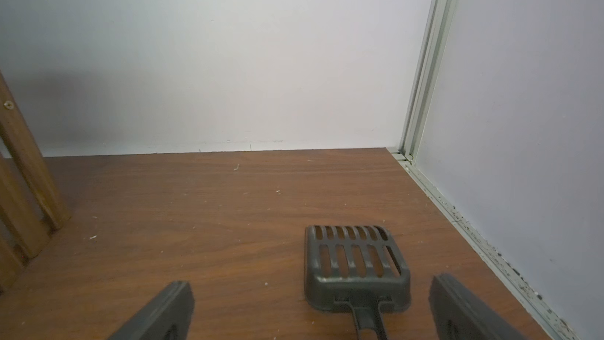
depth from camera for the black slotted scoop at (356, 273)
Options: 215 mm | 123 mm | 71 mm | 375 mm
215 mm
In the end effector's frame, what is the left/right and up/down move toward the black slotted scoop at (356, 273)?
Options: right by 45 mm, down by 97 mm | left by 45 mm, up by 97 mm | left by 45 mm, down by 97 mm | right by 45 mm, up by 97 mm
right by 45 mm, down by 97 mm
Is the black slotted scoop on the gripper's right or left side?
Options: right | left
right
